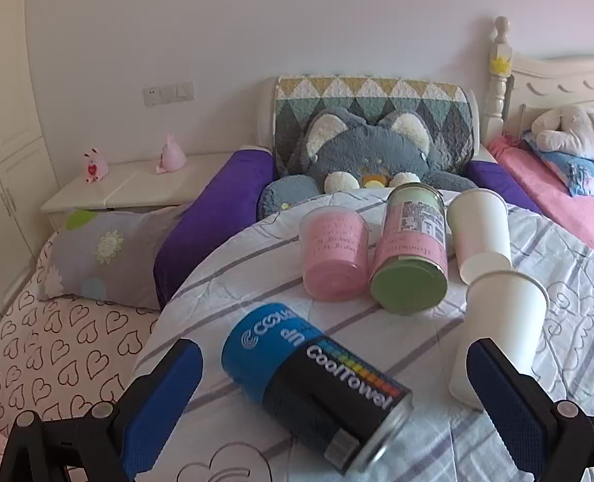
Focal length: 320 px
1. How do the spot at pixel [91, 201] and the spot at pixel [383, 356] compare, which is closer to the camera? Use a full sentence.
Measured from the camera, the closer of the spot at pixel [91, 201] and the spot at pixel [383, 356] is the spot at pixel [383, 356].
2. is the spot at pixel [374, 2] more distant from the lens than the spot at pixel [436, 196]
yes
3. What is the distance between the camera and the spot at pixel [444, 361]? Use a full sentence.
In this image, the depth of the spot at pixel [444, 361] is roughly 8.5 in.
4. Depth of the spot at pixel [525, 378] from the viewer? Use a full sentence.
The camera depth at the spot at pixel [525, 378] is 2.8 in.
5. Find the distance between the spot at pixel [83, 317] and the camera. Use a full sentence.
The range from the camera to the spot at pixel [83, 317] is 33.1 in.
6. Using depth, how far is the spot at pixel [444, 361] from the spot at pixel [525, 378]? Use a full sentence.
Measured in 3D, the distance from the spot at pixel [444, 361] to the spot at pixel [525, 378] is 6.4 in.
